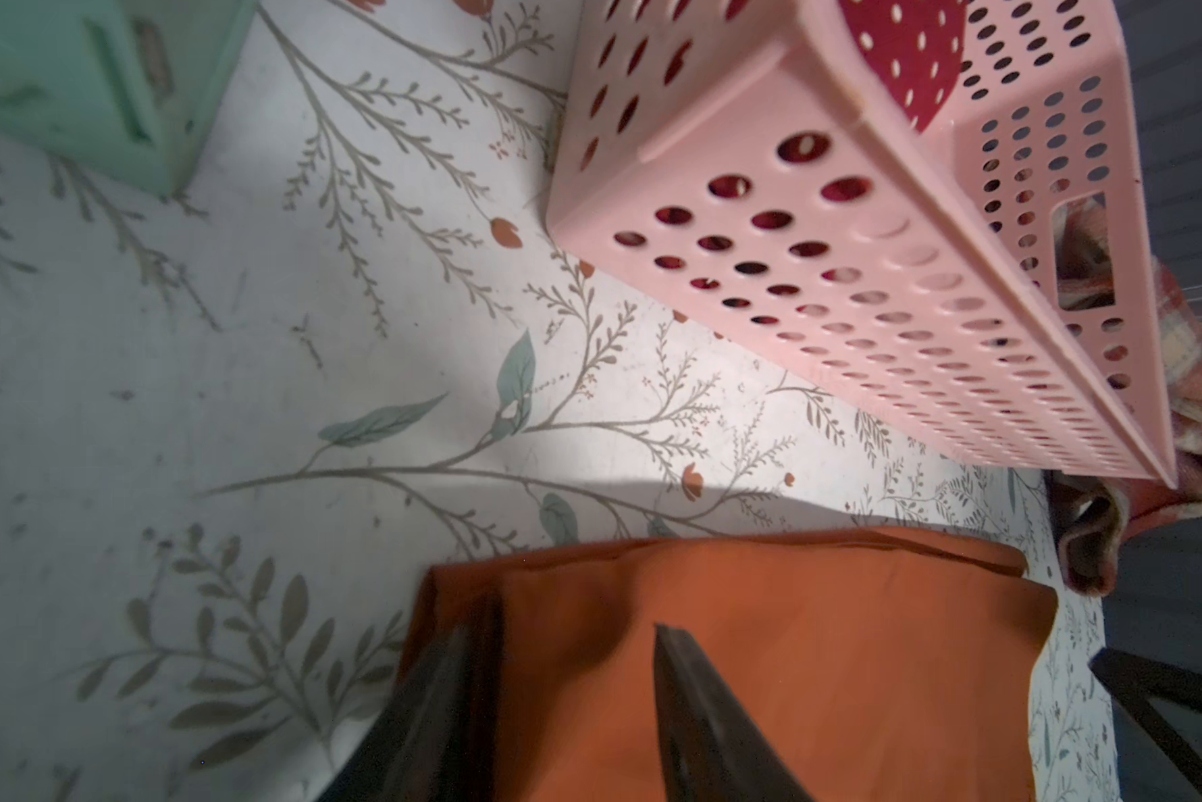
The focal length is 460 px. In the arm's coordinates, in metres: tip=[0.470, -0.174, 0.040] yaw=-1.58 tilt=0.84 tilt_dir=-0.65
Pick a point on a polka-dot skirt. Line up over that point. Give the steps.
Polka-dot skirt: pixel (905, 40)
Where the gripper would land: (521, 634)
Gap right in the picture ≈ 0.062 m
Gap up in the picture ≈ 0.127 m
Picture right, in the arm's axes = (cos(yaw), sin(yaw)) = (cos(-1.58), sin(-1.58)) = (-0.009, -1.000)
Picture up, in the arm's axes = (-sin(yaw), cos(yaw)) = (1.000, -0.009)
Move = gap right · picture right + gap up · picture up = 0.062 · (-0.009, -1.000) + 0.127 · (1.000, -0.009) = (0.126, -0.063) m
New position = tip + move = (0.470, -0.174) + (0.126, -0.063) = (0.596, -0.237) m
Length of the move = √(0.126² + (-0.063)²) = 0.141 m
Lined up to begin with (within 0.02 m)? 0.141 ≥ 0.02, so no
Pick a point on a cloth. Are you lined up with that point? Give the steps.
Cloth: pixel (786, 658)
Where the gripper would land: (521, 634)
Gap right in the picture ≈ 0.115 m
Gap up in the picture ≈ -0.028 m
Picture right, in the arm's axes = (cos(yaw), sin(yaw)) = (cos(-1.58), sin(-1.58)) = (-0.009, -1.000)
Picture up, in the arm's axes = (-sin(yaw), cos(yaw)) = (1.000, -0.009)
Move = gap right · picture right + gap up · picture up = 0.115 · (-0.009, -1.000) + (-0.028) · (1.000, -0.009) = (-0.029, -0.115) m
New position = tip + move = (0.470, -0.174) + (-0.029, -0.115) = (0.441, -0.289) m
Length of the move = √((-0.029)² + (-0.115)²) = 0.119 m
Lined up (within 0.02 m)? 0.119 ≥ 0.02, so no
